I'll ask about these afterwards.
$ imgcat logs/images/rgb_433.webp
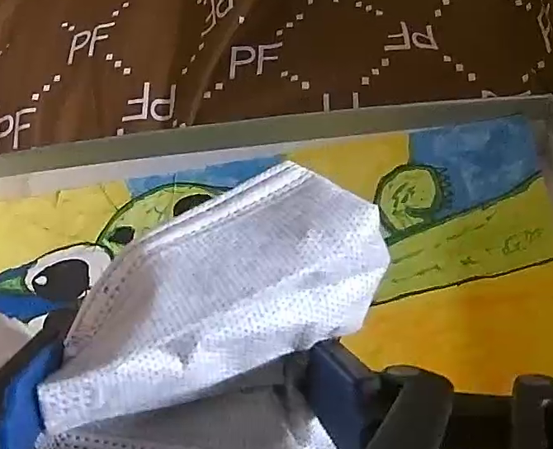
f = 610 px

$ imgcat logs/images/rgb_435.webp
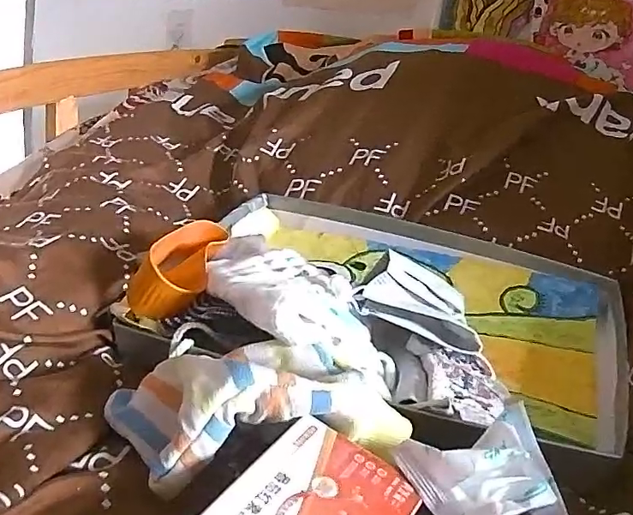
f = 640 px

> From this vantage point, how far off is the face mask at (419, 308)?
It's roughly 43.2 centimetres from the lens.
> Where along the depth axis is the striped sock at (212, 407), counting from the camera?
31.5 centimetres from the camera.
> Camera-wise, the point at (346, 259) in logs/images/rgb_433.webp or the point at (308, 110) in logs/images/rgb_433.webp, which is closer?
The point at (346, 259) in logs/images/rgb_433.webp, I think.
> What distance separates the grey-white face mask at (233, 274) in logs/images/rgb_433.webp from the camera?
Its depth is about 12.9 centimetres.
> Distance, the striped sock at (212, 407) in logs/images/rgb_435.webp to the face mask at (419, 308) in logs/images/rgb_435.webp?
Looks like 17.5 centimetres.
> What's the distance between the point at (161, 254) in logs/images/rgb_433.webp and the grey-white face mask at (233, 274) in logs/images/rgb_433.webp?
I get 1.8 centimetres.
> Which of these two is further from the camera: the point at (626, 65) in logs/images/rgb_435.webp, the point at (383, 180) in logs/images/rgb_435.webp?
The point at (626, 65) in logs/images/rgb_435.webp is the farther one.
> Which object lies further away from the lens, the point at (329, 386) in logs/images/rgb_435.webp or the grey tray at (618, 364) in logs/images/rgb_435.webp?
The grey tray at (618, 364) in logs/images/rgb_435.webp is the more distant one.
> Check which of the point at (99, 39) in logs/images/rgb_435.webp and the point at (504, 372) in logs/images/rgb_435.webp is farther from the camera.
The point at (99, 39) in logs/images/rgb_435.webp sits farther back.
